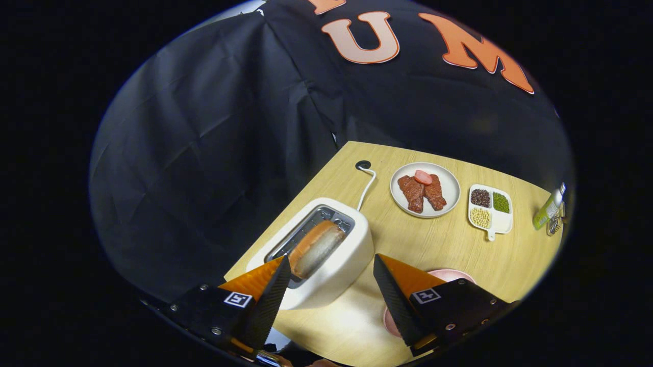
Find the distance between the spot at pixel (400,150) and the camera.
59.3 centimeters

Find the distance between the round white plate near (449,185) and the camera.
40.1 centimeters

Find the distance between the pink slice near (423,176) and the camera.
42.4 centimeters

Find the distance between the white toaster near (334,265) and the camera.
19.6 centimeters

